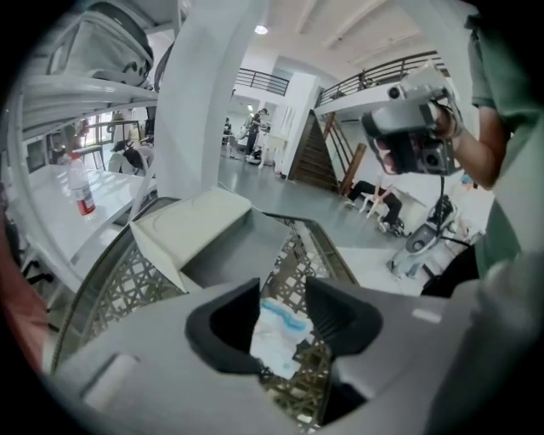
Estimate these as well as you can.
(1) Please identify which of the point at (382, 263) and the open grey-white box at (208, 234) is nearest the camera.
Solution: open grey-white box at (208, 234)
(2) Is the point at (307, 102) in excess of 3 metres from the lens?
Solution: nope
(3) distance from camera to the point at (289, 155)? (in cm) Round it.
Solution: 202
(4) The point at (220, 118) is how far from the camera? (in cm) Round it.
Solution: 42
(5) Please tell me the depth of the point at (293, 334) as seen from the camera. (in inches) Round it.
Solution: 7
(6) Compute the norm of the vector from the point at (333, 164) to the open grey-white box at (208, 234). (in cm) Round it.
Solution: 327
